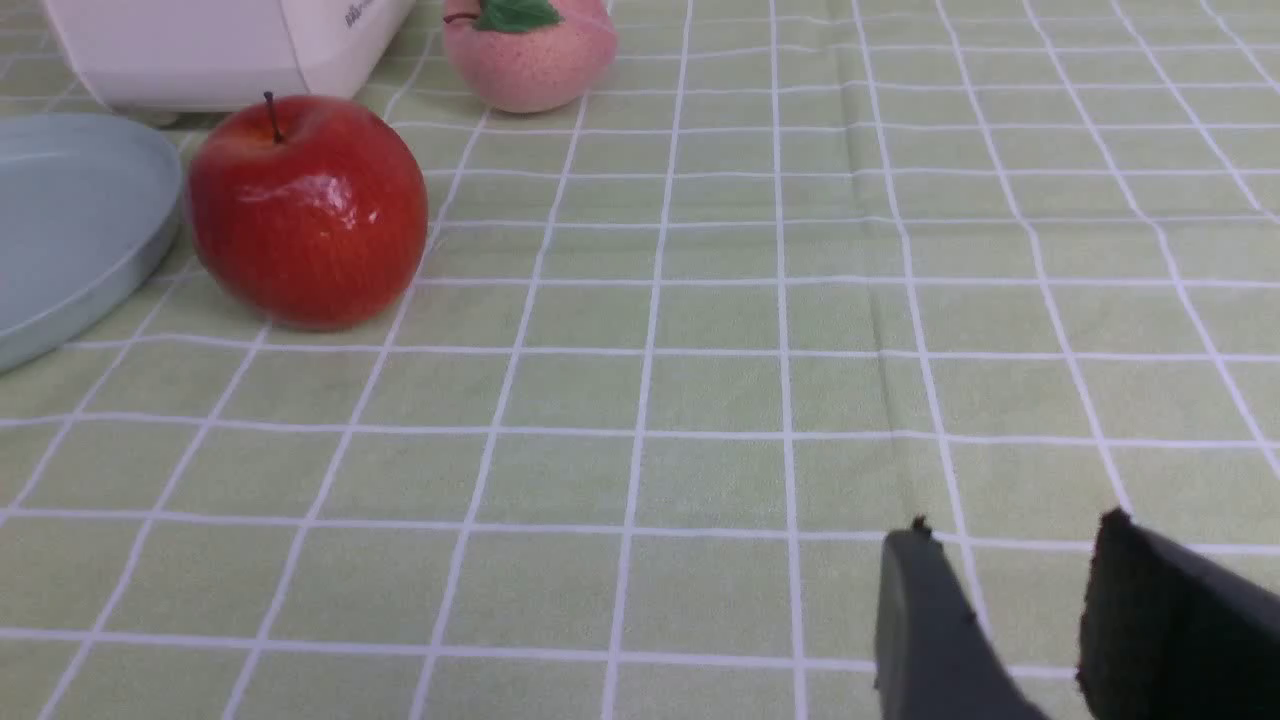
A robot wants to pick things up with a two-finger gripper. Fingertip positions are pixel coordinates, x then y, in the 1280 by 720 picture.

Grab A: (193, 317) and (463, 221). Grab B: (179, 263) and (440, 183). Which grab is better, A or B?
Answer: B

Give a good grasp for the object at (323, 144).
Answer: [[178, 233], [440, 186]]

